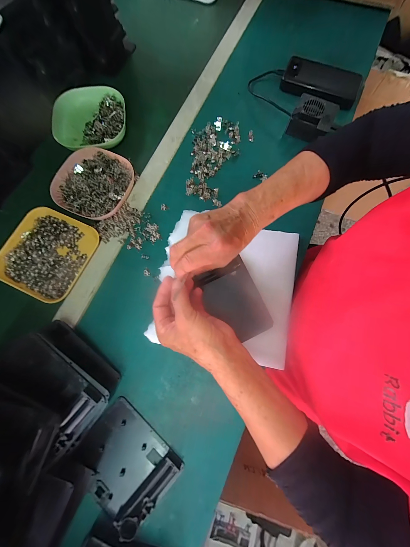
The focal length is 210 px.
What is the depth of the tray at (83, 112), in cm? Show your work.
Edges: (51, 118), (126, 118)
True span: about 15.3 cm
Span in the image = 126 - 51 = 75 px
Depth = focal length * true span / span in the image = 210 * 15.3 / 75 = 42.8 cm
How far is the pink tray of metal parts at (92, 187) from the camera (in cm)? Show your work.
Edges: (60, 167), (126, 199)
True span: about 13.6 cm
Span in the image = sqrt((126 - 60)^2 + (199 - 167)^2) = 73 px
Depth = focal length * true span / span in the image = 210 * 13.6 / 73 = 39.1 cm
